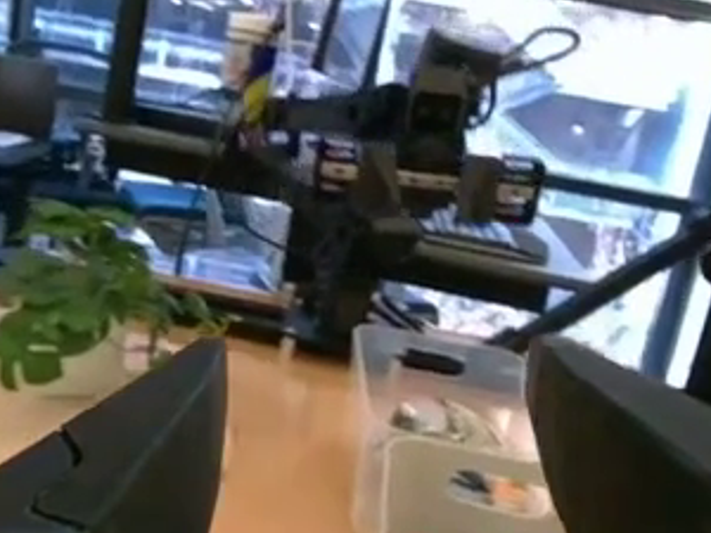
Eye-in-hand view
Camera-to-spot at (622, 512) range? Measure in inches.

approx. 3.3 in

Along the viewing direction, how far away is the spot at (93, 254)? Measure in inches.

approx. 20.6 in

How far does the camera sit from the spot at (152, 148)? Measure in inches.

approx. 44.4 in

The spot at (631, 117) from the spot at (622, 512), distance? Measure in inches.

approx. 129.7 in

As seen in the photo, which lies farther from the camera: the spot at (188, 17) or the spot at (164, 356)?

the spot at (188, 17)

